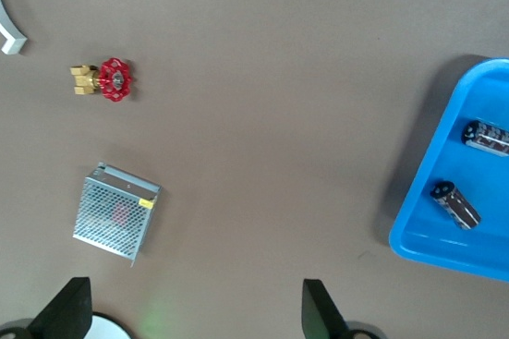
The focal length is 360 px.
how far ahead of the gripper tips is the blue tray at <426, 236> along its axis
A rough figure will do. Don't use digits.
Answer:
thirty-two centimetres
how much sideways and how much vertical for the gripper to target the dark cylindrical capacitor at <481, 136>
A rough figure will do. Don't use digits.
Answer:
thirty centimetres to the right and seven centimetres up
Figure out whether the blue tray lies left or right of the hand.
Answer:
right
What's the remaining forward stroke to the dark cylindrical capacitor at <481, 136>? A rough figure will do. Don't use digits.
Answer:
twenty-four centimetres
